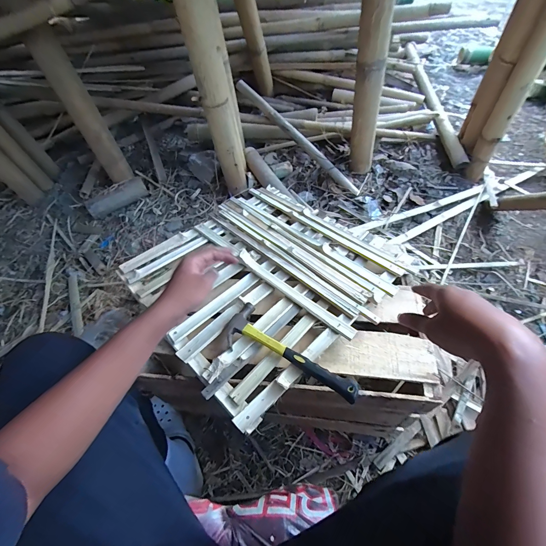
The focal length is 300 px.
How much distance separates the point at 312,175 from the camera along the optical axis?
1.320 metres

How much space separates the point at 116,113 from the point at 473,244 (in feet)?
5.446

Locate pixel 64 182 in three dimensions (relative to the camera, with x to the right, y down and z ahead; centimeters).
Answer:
(-101.2, -43.8, 143.3)

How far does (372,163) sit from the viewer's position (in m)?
1.342

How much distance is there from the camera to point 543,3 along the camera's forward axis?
854 mm

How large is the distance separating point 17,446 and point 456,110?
7.100 ft

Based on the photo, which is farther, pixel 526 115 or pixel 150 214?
pixel 526 115

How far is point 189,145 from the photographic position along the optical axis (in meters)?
1.542

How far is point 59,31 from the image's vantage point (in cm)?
120.6

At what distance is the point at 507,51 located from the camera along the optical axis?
977 millimetres

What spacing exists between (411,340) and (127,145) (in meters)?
1.499

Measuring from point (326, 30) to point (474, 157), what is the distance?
0.913 meters

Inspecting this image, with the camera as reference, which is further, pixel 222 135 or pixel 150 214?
pixel 150 214

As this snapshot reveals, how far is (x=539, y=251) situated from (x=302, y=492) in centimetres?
114.1

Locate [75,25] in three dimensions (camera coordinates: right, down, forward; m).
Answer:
(-0.830, -1.040, 1.241)

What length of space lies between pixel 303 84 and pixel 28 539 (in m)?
1.931

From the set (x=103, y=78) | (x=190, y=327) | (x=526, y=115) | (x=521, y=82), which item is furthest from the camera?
(x=526, y=115)

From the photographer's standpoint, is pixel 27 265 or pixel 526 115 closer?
pixel 27 265

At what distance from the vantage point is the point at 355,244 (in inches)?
28.04

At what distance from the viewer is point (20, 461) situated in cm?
33.4

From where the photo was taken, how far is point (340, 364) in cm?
55.8

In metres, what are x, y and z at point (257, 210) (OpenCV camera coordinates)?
(-0.045, -0.175, 0.831)

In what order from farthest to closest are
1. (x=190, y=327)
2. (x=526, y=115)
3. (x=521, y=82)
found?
(x=526, y=115)
(x=521, y=82)
(x=190, y=327)
